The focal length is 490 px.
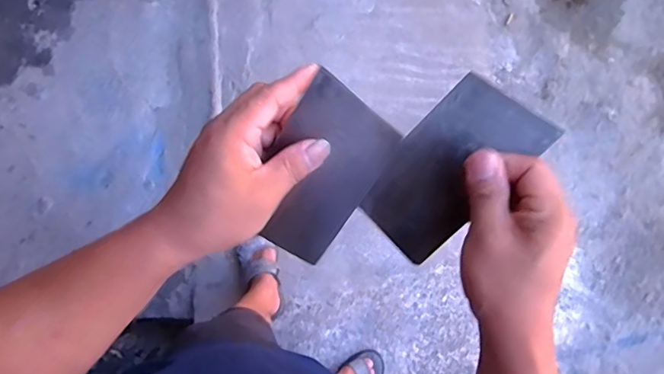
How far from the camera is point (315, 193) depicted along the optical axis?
351 mm

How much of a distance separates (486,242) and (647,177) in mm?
1543

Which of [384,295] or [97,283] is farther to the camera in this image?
[384,295]

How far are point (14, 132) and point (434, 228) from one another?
5.251ft

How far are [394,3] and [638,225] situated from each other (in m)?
1.066

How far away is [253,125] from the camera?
1.008ft

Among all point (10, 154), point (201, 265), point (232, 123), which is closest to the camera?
point (232, 123)

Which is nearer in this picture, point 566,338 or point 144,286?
point 144,286

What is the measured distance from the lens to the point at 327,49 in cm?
158.7

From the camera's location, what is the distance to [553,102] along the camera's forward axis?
1594mm

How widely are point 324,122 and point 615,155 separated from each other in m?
1.537

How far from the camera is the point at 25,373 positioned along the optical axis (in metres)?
0.306

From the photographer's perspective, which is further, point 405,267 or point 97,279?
point 405,267

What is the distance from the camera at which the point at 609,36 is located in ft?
5.492

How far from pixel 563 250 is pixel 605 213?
140.3 cm

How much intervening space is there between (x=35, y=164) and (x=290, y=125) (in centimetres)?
148.8

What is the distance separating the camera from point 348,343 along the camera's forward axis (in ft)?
4.429

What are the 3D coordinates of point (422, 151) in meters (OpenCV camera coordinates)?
(0.065, -0.026, 0.347)

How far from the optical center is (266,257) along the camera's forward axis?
1329 mm

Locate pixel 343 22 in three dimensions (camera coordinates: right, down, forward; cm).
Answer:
(3.7, -55.1, 162.7)

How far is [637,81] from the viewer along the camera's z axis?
1.619 meters

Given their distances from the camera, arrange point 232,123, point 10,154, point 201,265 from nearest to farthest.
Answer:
point 232,123, point 201,265, point 10,154

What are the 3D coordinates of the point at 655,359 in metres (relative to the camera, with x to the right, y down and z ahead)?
(0.957, 0.509, 1.438)
